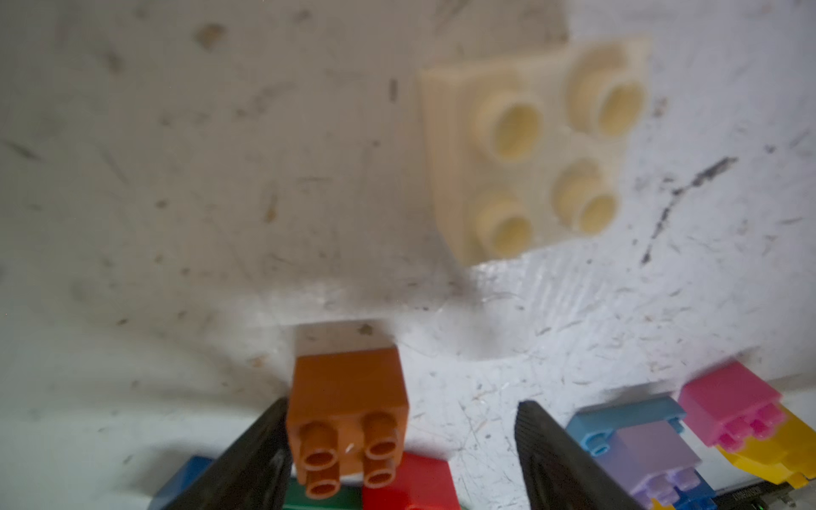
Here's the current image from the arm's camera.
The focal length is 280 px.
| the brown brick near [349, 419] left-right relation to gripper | left |
